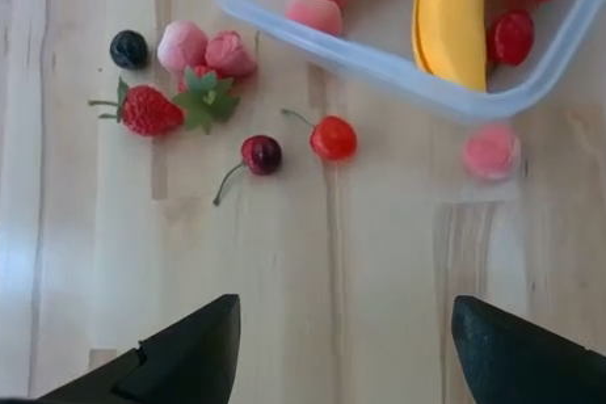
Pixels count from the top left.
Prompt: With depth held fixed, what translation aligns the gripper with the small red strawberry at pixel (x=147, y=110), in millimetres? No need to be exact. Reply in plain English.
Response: 110 millimetres to the left and 40 millimetres up to line up with the small red strawberry at pixel (x=147, y=110).

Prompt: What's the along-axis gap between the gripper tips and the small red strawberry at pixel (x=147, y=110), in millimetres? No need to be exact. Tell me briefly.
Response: Around 174 millimetres forward.

